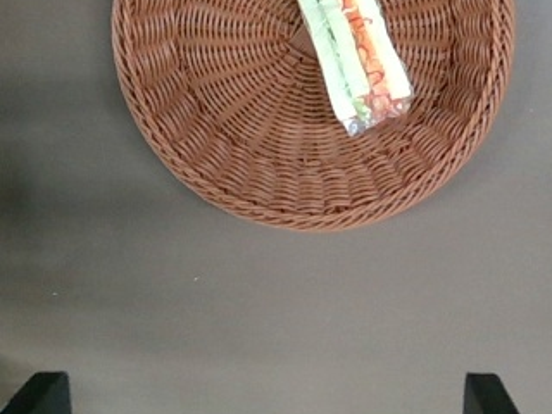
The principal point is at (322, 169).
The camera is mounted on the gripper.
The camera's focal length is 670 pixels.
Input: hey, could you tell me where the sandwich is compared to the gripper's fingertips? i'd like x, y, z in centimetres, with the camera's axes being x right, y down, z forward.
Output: (3.0, -14.3, 28.5)
